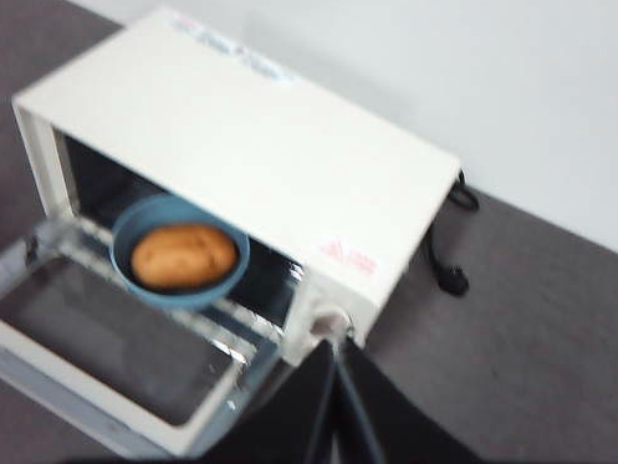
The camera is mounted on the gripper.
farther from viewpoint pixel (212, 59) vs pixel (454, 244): Pixel (454, 244).
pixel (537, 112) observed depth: 721 mm.
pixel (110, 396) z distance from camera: 523 mm.
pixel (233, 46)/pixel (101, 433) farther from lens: Pixel (233, 46).
